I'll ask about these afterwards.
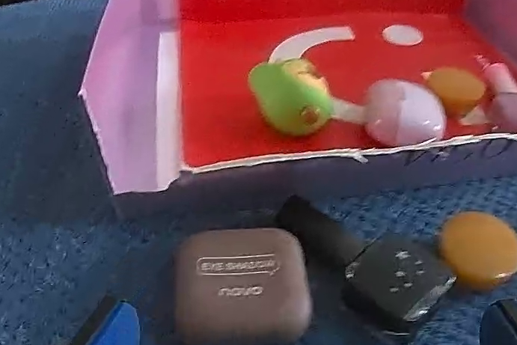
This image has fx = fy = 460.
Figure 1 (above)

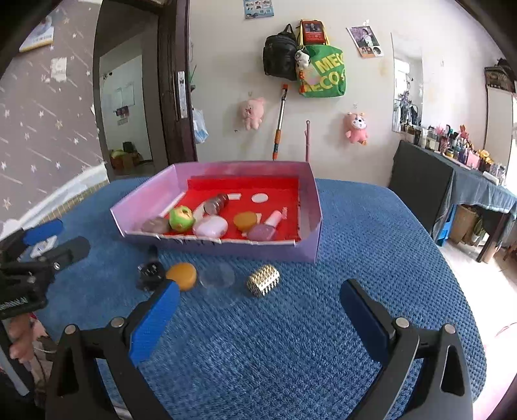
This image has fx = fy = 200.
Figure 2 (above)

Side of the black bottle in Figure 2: left.
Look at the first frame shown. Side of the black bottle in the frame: right.
